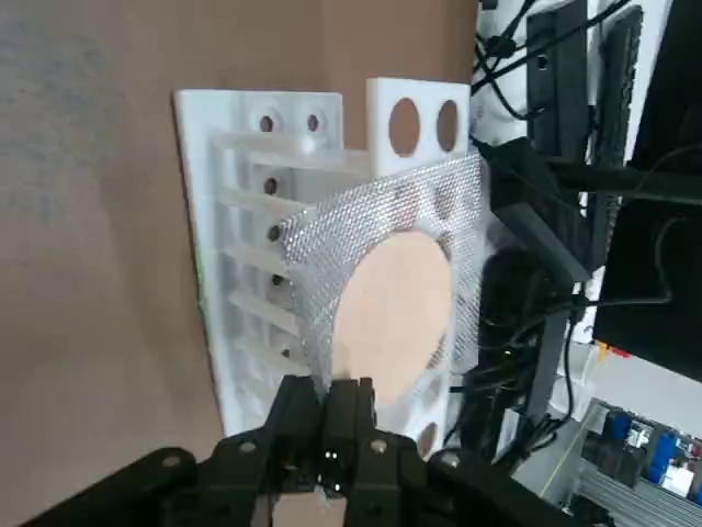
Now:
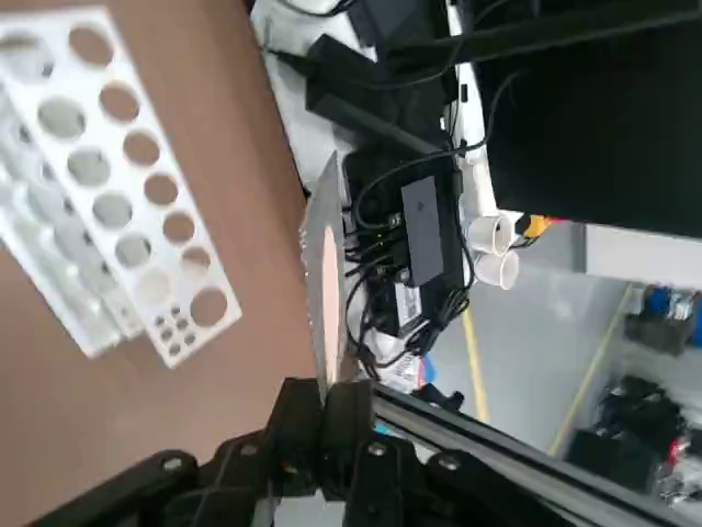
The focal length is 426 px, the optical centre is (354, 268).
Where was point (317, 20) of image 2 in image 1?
[510, 119]
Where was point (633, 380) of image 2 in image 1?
[586, 504]
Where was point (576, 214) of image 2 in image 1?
[690, 370]
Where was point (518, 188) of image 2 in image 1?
[626, 325]
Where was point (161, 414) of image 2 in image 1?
out of view
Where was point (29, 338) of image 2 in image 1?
[180, 435]
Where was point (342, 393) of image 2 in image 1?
on the gripper
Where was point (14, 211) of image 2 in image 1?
[226, 275]
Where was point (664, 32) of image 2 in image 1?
out of view
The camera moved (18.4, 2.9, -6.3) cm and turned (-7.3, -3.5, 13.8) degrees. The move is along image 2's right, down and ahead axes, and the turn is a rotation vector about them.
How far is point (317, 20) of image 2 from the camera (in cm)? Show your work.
In image 1: (510, 119)
Lens distortion: small
Corrected for the turn = (510, 119) rotated by (7.3, 3.5, -13.8) degrees = (500, 11)
Shift in x = 500 - 317 = 183 px
Pixels from centre = 500 - 354 = 146 px
Depth = (focal length * move right - pixels from centre * move ahead) / shift = (426 * 18.4 - 146 * (-6.3)) / 183 = (7838.4 - (-919.8)) / 183 = 8758.2 / 183 = 47.9 cm
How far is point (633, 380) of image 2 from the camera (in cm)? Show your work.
In image 1: (586, 504)
Lens distortion: small
Corrected for the turn = (586, 504) rotated by (7.3, 3.5, -13.8) degrees = (651, 383)
Shift in x = 651 - 633 = 18 px
Pixels from centre = 651 - 354 = 297 px
Depth = (focal length * move right - pixels from centre * move ahead) / shift = (426 * 18.4 - 297 * (-6.3)) / 18 = (7838.4 - (-1871.1)) / 18 = 9709.5 / 18 = 539.4 cm
